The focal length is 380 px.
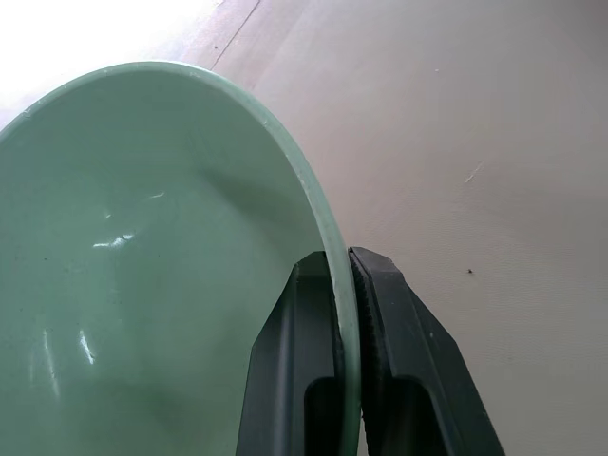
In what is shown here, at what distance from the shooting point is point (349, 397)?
6.4 cm

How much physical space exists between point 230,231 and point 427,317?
73 millimetres

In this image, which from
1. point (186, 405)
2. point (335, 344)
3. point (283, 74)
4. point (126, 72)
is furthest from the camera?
point (283, 74)

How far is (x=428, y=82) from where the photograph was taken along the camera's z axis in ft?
0.507

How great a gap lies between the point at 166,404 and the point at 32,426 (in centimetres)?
5.0

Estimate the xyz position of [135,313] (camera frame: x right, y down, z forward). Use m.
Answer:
(-0.061, 0.030, 0.134)

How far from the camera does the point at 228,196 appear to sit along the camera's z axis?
4.73 inches

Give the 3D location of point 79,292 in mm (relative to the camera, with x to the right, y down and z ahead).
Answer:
(-85, 24, 139)

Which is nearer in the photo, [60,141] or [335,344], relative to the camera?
[335,344]

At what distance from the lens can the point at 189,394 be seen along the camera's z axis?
0.399 ft

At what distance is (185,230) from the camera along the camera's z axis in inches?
5.04

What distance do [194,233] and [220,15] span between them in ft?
0.538

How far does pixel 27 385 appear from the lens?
0.432 ft

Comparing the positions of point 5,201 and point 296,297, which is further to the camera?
point 5,201

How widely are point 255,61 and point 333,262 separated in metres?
0.166

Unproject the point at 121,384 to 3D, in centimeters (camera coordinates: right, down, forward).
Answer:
(-6.6, 5.6, 13.2)

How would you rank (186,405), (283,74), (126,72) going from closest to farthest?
(126,72) → (186,405) → (283,74)

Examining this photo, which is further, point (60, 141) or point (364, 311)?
point (60, 141)

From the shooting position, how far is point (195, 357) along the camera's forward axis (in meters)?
0.121

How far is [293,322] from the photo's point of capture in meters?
0.064

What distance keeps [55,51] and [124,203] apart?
23.6 centimetres

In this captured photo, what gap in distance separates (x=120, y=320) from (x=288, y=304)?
95 millimetres

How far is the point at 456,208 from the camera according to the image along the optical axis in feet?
0.424
